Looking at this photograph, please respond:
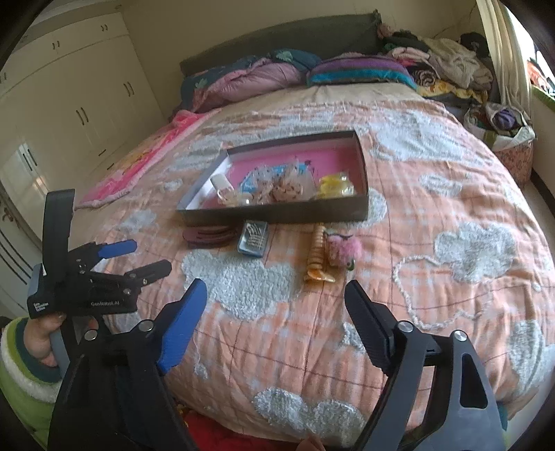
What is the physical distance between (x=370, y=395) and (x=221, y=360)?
0.153 meters

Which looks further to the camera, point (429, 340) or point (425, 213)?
point (425, 213)

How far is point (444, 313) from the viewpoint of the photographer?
149 millimetres

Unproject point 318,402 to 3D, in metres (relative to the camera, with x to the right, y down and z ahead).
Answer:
(0.039, 0.159, 0.142)

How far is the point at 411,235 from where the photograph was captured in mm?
223

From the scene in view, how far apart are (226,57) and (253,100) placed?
1175 millimetres

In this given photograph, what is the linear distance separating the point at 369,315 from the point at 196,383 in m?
0.224

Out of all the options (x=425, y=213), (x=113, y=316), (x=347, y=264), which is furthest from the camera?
(x=113, y=316)

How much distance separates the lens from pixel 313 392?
14.8 centimetres

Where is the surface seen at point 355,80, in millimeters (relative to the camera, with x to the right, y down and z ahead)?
(439, -809, 909)

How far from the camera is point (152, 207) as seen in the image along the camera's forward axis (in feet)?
1.494

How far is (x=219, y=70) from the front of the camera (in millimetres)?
1163

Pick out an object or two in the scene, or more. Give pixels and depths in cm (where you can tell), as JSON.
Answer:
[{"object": "small silver box", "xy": [253, 237], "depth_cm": 26.9}, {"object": "white wardrobe", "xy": [87, 104]}, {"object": "dark purple hair clip", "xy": [208, 235], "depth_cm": 30.9}]

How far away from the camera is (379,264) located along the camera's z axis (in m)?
0.212

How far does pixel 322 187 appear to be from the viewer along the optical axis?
0.266 metres

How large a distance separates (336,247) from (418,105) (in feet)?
2.168

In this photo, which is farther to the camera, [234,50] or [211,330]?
[234,50]

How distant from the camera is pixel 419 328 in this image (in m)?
0.151
